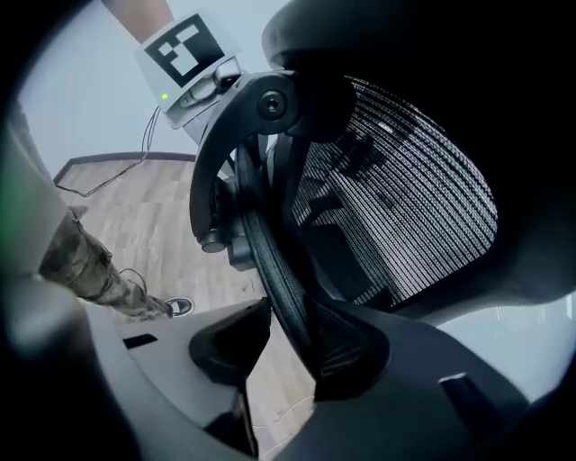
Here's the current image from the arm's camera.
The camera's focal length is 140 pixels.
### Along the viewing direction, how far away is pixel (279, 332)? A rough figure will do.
78 cm

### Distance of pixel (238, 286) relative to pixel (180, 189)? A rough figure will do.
105 cm

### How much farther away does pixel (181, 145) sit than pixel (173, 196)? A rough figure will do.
20 cm

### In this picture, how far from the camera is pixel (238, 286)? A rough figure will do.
86 cm

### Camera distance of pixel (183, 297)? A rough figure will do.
65 cm

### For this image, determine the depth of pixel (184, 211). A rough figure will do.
98 cm

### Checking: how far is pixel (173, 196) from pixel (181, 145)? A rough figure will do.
75 cm

